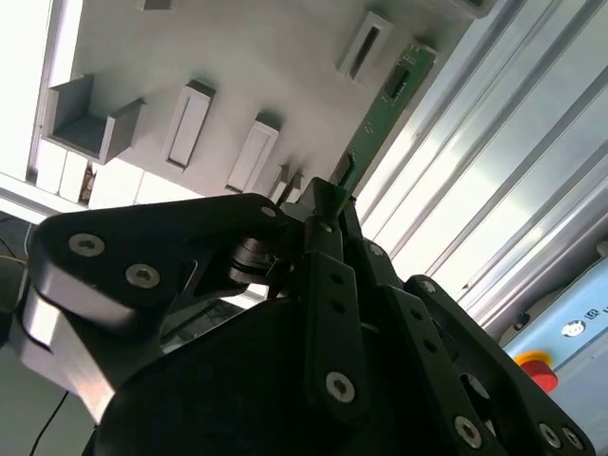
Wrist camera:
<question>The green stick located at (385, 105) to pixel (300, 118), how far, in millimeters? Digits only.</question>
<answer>102</answer>
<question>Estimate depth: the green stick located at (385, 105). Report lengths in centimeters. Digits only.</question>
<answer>15.1</answer>
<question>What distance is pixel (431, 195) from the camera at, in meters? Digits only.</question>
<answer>0.283</answer>
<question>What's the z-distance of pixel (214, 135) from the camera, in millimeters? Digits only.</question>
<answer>251</answer>
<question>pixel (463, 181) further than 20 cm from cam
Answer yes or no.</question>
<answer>Yes.</answer>
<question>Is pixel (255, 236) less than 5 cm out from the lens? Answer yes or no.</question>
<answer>No.</answer>
